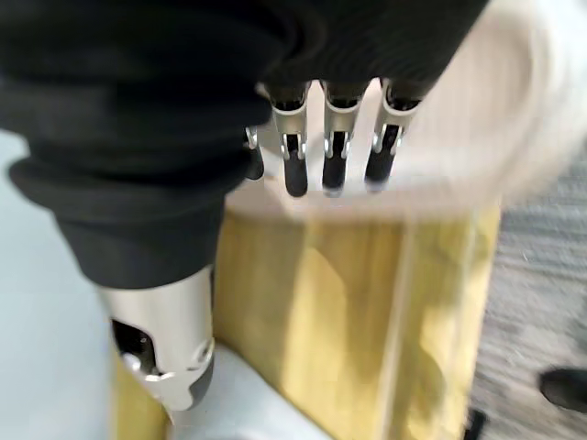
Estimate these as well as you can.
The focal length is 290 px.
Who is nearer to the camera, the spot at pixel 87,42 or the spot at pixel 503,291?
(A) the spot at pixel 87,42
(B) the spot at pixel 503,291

(A) the spot at pixel 87,42

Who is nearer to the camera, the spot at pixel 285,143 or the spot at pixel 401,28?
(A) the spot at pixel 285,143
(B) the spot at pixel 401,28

(B) the spot at pixel 401,28

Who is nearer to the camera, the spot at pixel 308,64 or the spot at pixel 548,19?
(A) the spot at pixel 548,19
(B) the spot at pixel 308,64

(B) the spot at pixel 308,64

